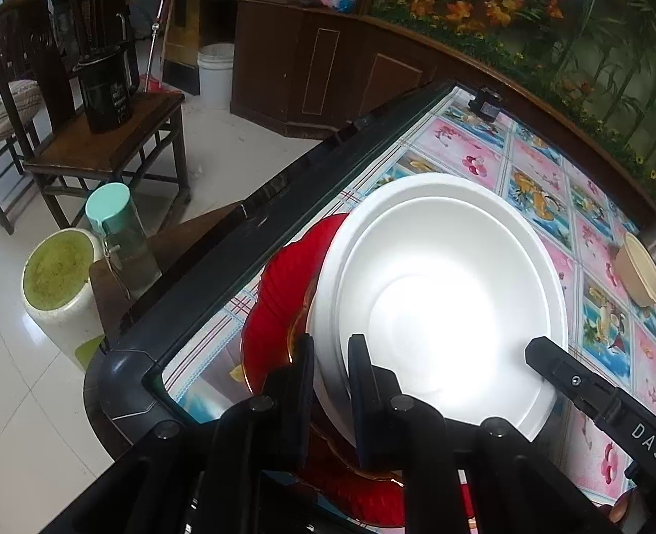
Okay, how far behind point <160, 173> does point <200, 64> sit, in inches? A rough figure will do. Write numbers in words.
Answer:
Eleven inches.
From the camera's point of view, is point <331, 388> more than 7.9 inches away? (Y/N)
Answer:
N.
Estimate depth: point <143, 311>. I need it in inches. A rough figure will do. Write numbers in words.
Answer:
Eight inches.
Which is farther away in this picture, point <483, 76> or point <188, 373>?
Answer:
Point <483, 76>.
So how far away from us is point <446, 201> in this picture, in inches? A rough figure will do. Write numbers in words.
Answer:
Six inches.
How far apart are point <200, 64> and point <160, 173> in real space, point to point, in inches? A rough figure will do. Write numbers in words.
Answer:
Thirty-three inches.
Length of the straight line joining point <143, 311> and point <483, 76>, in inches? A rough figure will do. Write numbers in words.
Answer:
Fifty-five inches.
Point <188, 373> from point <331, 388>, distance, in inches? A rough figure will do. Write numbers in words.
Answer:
Four inches.
